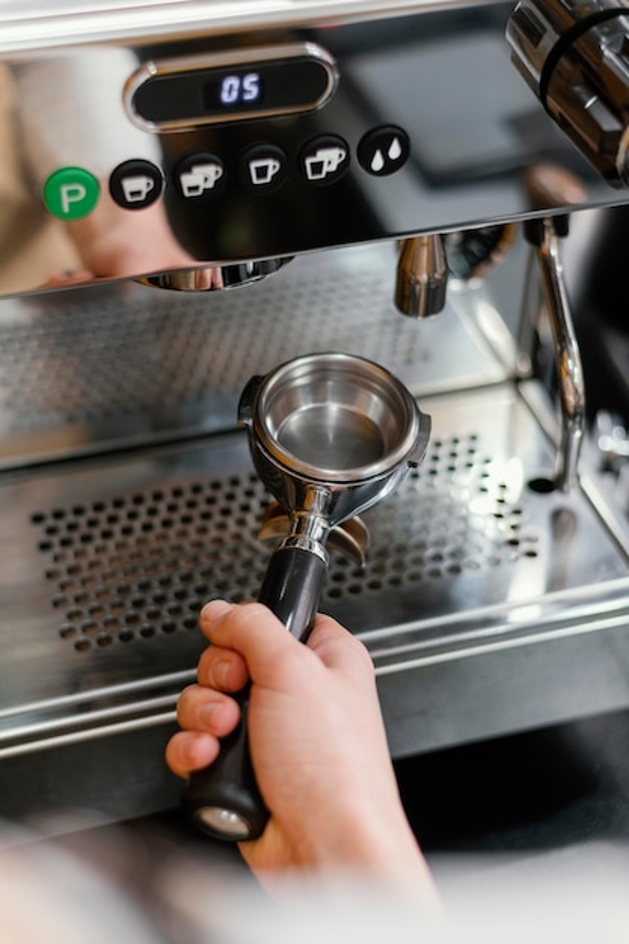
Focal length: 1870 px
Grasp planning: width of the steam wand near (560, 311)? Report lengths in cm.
1.1 centimetres
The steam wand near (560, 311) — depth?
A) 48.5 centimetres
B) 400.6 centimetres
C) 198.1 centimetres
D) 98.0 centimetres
D
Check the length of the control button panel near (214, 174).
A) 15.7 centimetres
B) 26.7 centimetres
A
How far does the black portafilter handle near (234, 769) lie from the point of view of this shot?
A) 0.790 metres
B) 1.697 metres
A
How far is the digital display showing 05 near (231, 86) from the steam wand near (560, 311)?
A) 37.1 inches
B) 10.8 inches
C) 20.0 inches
B
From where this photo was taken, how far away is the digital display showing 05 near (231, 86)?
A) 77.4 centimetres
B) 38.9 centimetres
A
